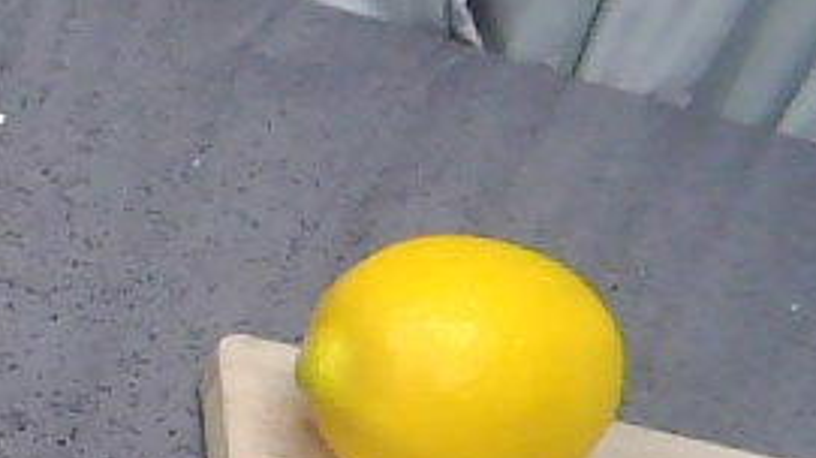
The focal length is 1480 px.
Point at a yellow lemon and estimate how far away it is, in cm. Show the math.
Pixel: (462, 369)
Opposite edges: (299, 369), (621, 369)
Span in the image = 621 - 299 = 322 px
Real span ≈ 7.9 cm
Distance = focal length · real span / span in the image = 1480 · 7.9 / 322 = 36.3 cm
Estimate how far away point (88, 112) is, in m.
0.535
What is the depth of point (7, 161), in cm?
48.8
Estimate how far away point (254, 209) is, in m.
0.515
